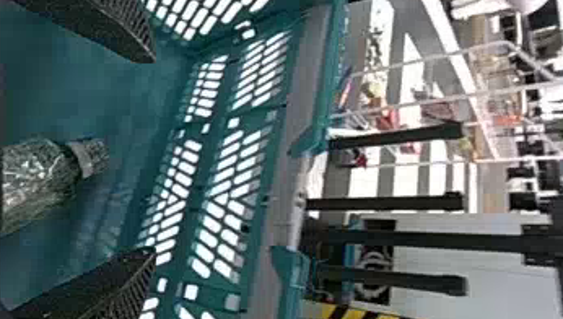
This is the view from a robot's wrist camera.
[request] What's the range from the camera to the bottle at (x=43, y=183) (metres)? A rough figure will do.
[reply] 0.30 m
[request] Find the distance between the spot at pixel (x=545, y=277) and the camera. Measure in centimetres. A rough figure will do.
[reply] 148 cm
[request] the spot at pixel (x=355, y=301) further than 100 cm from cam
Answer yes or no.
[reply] yes
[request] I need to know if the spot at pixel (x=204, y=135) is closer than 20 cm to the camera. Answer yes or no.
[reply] no
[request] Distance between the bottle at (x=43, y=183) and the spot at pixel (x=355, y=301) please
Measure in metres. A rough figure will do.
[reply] 1.95 m
